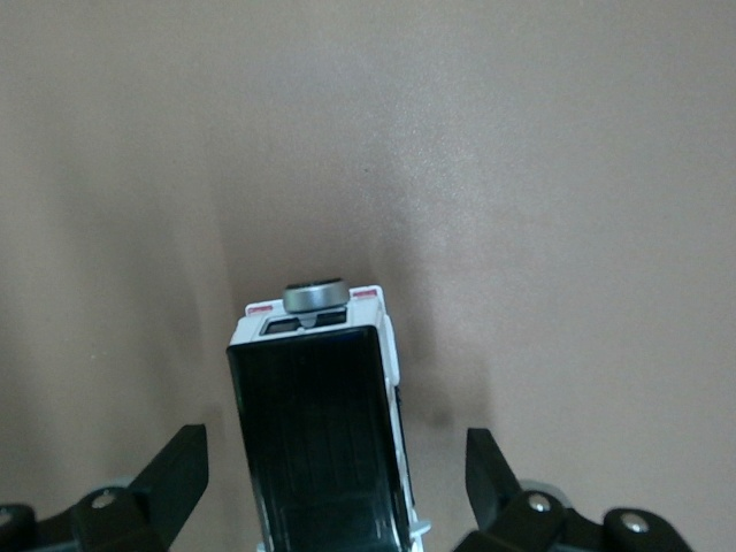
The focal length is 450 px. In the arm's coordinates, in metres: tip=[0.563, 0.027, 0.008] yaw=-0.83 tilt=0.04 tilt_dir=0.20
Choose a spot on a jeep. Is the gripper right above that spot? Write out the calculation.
Jeep: pixel (316, 426)
Going straight down, the gripper lands at: (341, 439)
Error right in the image: about -0.005 m
Error up in the image: about 0.022 m
Image right, in the arm's axes = (cos(yaw), sin(yaw)) = (cos(-0.83), sin(-0.83)) = (0.675, -0.738)
Image up, in the arm's axes = (-sin(yaw), cos(yaw)) = (0.738, 0.675)
Move = error right * image right + error up * image up = -0.005 * (0.675, -0.738) + 0.022 * (0.738, 0.675) = (0.013, 0.019) m
New position = tip + move = (0.563, 0.027) + (0.013, 0.019) = (0.576, 0.046) m
Length of the move = sqrt(0.013^2 + 0.019^2) = 0.023 m
Lined up (within 0.02 m)? 0.023 >= 0.02, so no
